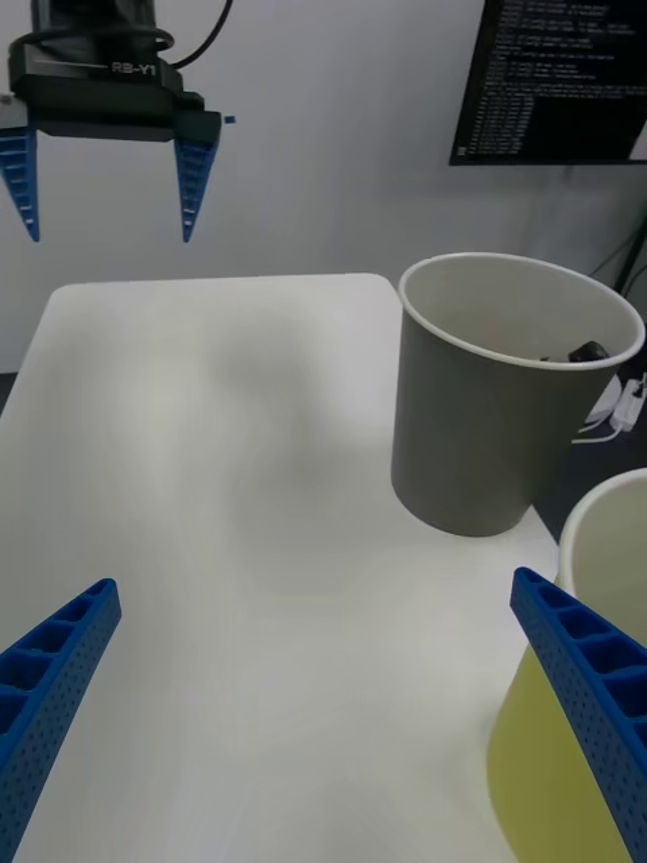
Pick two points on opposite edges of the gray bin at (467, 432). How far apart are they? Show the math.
Physical size ≈ 27.5 cm
Edges: (513, 527), (523, 257)
Apparent size = sqrt((523 - 513)^2 + (527 - 257)^2) = 270 px
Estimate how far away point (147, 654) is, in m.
0.44
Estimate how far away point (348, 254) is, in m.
1.90
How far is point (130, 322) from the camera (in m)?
0.84
